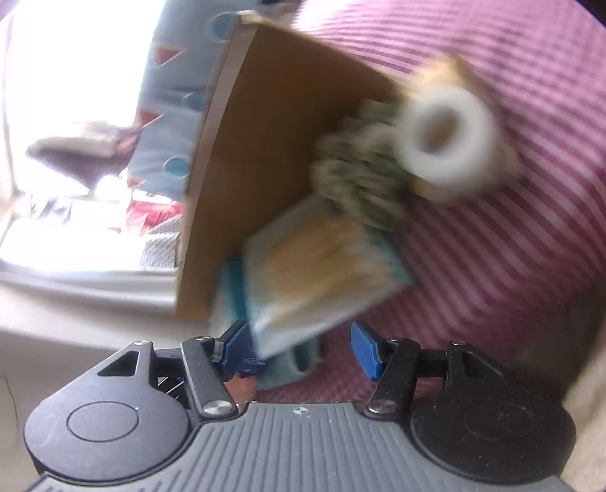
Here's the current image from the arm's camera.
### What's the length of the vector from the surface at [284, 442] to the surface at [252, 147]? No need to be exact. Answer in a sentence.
I'd say 18 cm.

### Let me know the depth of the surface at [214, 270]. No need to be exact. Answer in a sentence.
I'd say 28 cm.

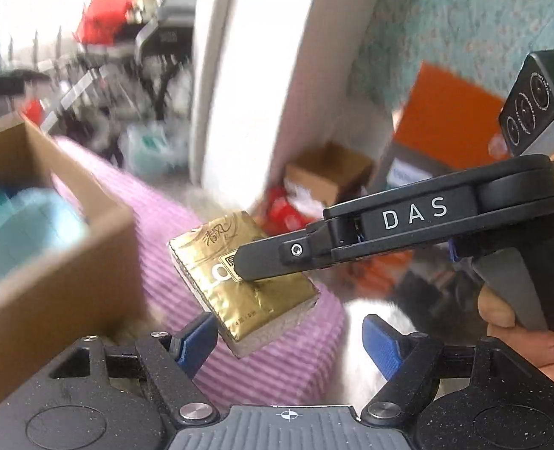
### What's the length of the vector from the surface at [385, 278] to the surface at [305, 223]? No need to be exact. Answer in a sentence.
I'd say 29 cm.

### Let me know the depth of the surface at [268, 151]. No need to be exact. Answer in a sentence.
I'd say 96 cm.

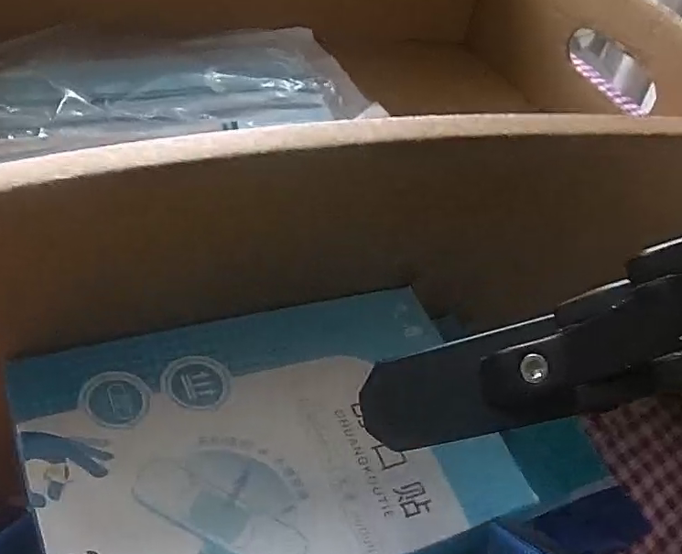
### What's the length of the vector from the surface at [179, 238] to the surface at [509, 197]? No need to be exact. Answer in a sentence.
I'd say 9 cm.

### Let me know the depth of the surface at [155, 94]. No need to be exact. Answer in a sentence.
I'd say 31 cm.

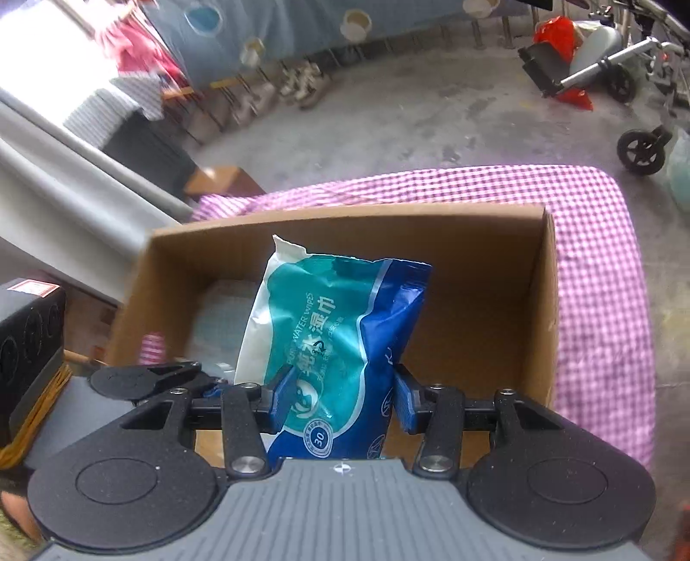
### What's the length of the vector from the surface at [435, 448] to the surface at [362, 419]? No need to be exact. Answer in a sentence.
I'd say 5 cm.

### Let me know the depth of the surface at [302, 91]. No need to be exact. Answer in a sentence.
I'd say 121 cm.

